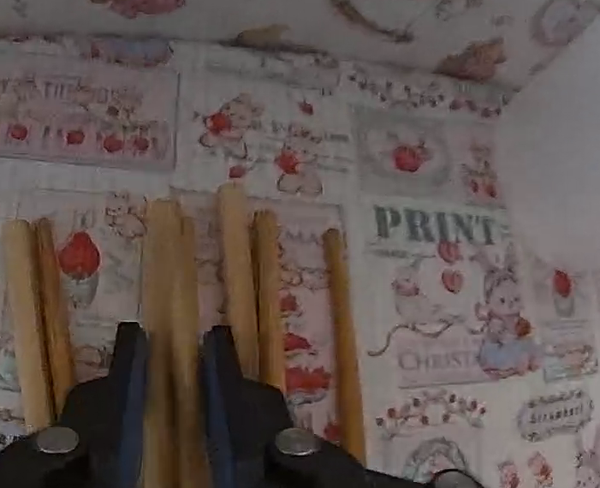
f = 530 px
Tell me which of the spot at column 291, row 179 and the spot at column 272, row 339 is more distant from the lens.
A. the spot at column 291, row 179
B. the spot at column 272, row 339
-> A
what depth is the spot at column 210, row 76 at
A. 0.423 meters
B. 0.261 meters
C. 0.161 meters
D. 0.687 meters
-> C
The spot at column 179, row 72: how much farther than the spot at column 57, row 317?
A. 0.072 meters
B. 0.037 meters
-> B
What's the distance to the spot at column 428, row 419 from the camera position?
A. 0.328 meters
B. 0.152 meters
C. 0.070 meters
D. 0.709 meters
-> B
what depth is the spot at column 136, row 174 at
A. 0.142 meters
B. 0.069 meters
-> A
